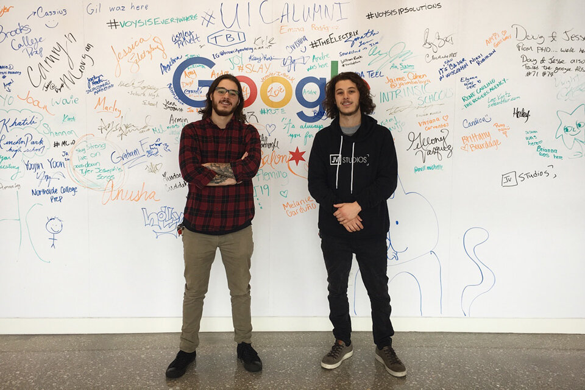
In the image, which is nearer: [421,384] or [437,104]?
[421,384]

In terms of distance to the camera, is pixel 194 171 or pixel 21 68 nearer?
pixel 194 171

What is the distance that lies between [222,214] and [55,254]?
1.37 metres

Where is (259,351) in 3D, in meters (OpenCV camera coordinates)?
(-0.21, 1.00, 2.60)

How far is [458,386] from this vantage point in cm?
222

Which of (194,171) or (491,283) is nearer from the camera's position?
(194,171)

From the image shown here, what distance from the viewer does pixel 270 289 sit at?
9.48ft

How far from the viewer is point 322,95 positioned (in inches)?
109

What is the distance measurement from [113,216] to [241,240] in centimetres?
104

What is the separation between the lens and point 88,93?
2.74 meters

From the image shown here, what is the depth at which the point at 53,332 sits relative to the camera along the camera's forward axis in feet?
9.32

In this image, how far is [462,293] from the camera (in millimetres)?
2891

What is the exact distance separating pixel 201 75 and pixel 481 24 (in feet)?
6.30

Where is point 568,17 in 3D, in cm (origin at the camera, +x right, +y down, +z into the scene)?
(185, -119, 274)

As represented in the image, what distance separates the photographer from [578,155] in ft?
9.26

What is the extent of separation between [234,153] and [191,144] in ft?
0.82

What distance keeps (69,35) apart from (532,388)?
3.53m

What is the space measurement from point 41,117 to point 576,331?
4009 mm

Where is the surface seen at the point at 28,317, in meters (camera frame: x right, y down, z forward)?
(-1.84, 0.85, 2.83)

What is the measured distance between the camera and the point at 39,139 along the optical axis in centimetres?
276

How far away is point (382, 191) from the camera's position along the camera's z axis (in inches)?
89.4
